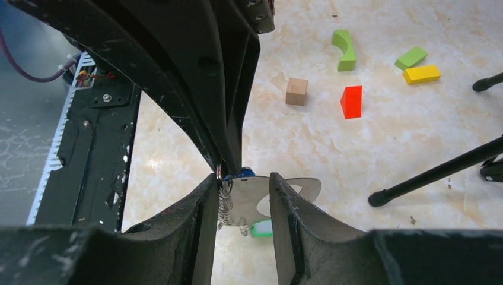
Looking through the camera, which side of the blue tag seen at (242, 174) does the red block seen at (351, 102) sit on, right or left?
Answer:
right
Of the wooden cube seen at (296, 91) and the blue tag seen at (242, 174), is the wooden cube seen at (296, 91) the one that isn't nearer the camera?
Answer:
yes
Assuming the lens faces south, is the red block seen at (351, 102) east or west of the blue tag seen at (242, 174)?
Answer:
west
For which would a laser rangefinder at the camera measure a shorter light flight time: the blue tag seen at (242, 174) or the wooden cube seen at (296, 91)?
Answer:
the blue tag
